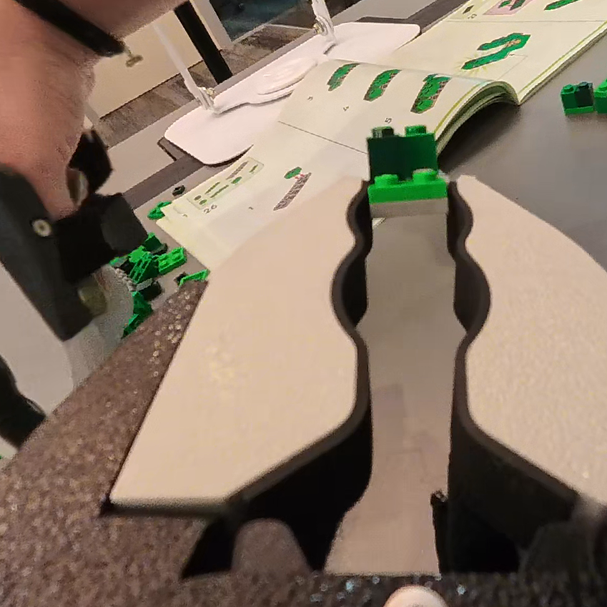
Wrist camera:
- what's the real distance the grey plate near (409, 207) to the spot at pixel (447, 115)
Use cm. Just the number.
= 21.0
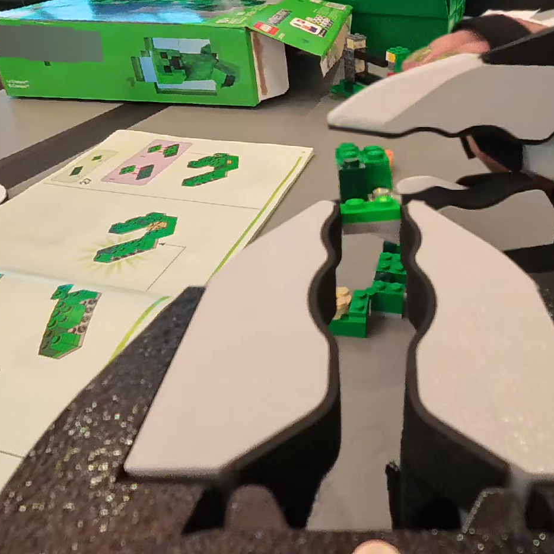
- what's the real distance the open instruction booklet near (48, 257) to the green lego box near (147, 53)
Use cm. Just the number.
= 26.3
